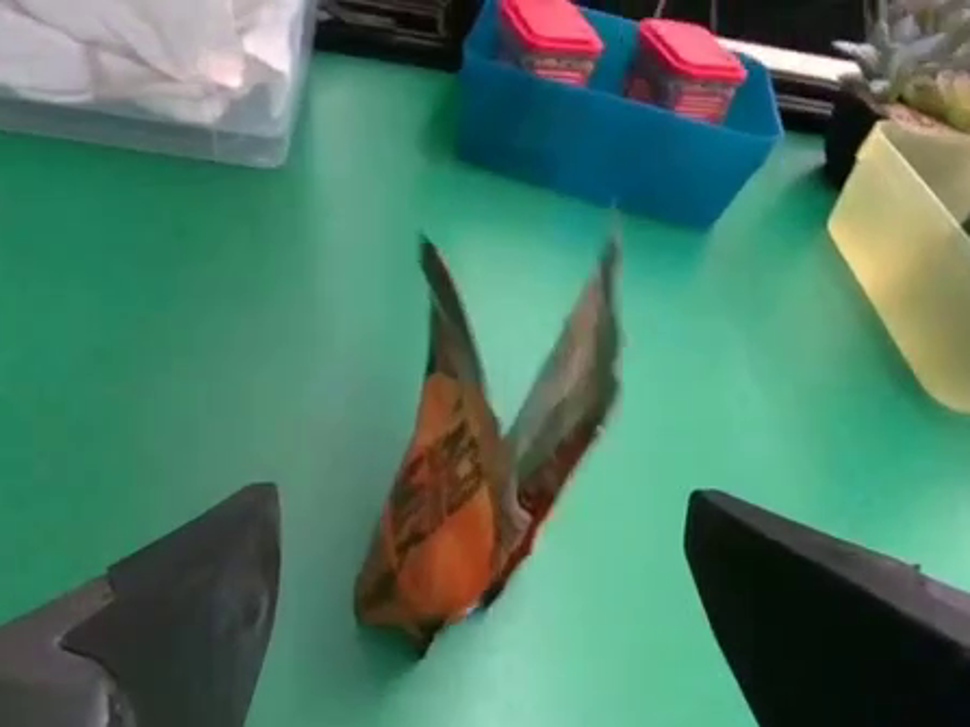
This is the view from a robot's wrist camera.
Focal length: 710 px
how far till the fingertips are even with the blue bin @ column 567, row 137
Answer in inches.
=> 13.6 in
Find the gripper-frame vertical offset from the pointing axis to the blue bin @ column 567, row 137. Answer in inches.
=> up: 2.0 in
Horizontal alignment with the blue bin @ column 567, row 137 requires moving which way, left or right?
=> right
